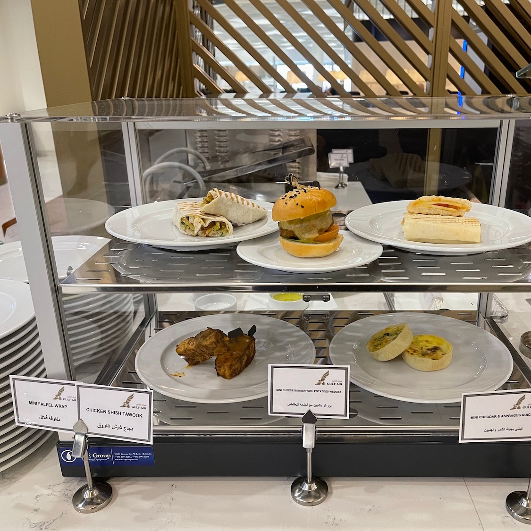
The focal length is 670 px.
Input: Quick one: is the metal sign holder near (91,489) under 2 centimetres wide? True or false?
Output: false
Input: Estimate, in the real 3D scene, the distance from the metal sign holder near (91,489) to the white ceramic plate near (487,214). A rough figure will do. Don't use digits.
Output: sixty-four centimetres
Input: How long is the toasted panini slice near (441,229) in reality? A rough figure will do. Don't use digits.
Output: ten centimetres
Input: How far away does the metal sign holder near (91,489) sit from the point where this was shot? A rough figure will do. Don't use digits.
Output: eighty-four centimetres
